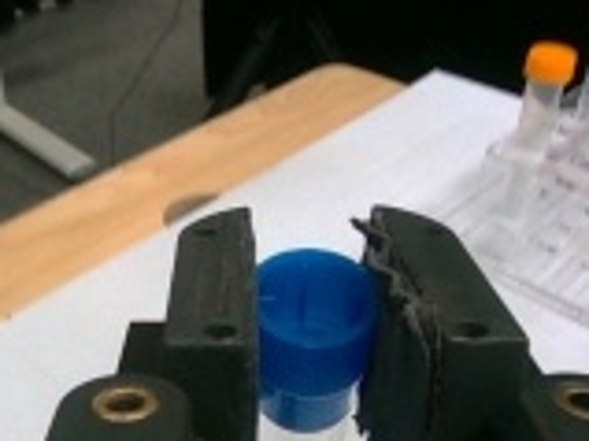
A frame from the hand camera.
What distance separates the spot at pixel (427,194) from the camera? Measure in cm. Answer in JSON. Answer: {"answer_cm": 51}
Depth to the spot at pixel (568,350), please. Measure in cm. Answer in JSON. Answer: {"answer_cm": 39}
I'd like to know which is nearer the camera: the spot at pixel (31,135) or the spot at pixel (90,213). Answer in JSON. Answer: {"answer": "spot at pixel (90,213)"}
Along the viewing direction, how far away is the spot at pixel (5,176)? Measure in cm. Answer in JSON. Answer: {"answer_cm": 165}
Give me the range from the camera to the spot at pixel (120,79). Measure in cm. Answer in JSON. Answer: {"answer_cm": 205}
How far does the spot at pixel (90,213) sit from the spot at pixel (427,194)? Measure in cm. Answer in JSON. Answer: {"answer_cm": 21}
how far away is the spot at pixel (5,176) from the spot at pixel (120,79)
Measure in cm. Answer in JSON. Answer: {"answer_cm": 51}
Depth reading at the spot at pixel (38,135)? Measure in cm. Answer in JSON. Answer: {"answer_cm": 172}
